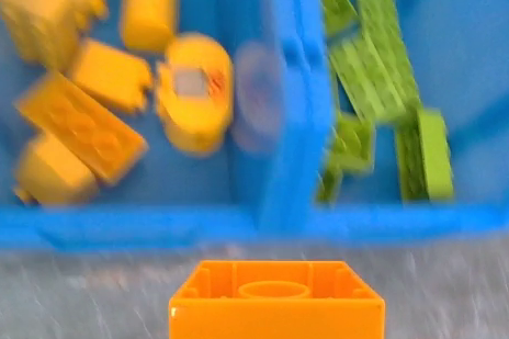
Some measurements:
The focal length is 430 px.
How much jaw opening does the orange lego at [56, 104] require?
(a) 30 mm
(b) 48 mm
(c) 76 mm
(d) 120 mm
a
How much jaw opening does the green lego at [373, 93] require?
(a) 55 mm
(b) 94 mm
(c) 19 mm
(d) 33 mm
d
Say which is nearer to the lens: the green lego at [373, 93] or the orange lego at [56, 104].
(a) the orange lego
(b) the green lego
a
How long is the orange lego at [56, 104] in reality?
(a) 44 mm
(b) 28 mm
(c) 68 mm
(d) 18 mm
c
